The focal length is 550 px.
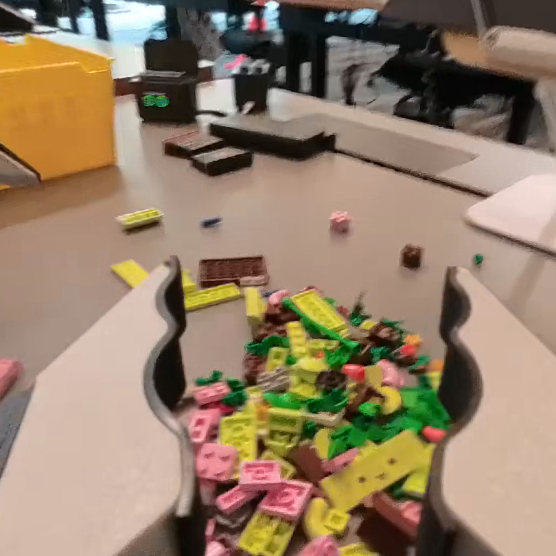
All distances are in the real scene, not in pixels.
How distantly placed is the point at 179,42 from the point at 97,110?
0.764 ft

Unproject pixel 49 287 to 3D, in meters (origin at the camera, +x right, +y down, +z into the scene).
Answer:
(-0.150, 0.008, 0.383)

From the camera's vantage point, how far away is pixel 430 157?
0.62m

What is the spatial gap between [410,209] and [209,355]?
26.0 centimetres

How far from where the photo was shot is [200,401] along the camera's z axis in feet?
0.89

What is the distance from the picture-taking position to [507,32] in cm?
38.7

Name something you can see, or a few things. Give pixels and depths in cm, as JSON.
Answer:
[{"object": "yellow bin", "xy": [27, 97], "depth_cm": 51.4}]

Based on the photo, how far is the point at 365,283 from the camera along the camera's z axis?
1.258ft

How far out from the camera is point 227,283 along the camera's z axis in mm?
379

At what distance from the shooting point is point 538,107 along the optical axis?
3.49 m

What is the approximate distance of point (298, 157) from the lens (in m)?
0.61

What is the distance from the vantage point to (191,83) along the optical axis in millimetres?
722

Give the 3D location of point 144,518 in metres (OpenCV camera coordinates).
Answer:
(-0.016, 0.031, 0.069)
